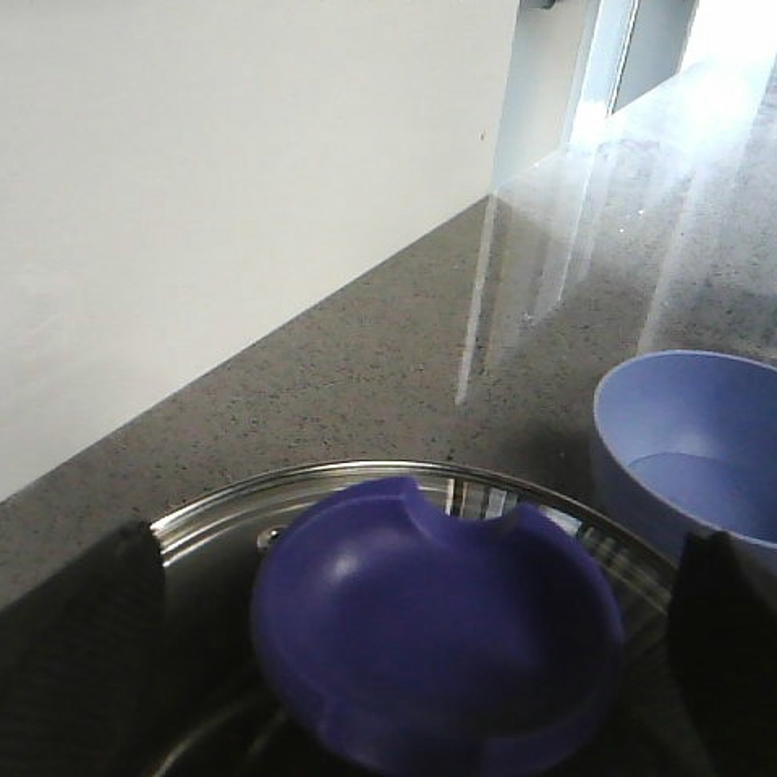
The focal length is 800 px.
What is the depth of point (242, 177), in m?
0.451
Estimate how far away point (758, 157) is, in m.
0.939
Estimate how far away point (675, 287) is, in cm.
65.4
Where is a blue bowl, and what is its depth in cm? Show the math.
Location: (436, 643)
Endpoints: (253, 594), (614, 675)
Size in pixels = √((614 - 253)² + (675 - 594)²) = 370 px
Physical size ≈ 6.0 cm
Depth = focal length · physical size / size in pixels = 800 · 6.0 / 370 = 13.0 cm
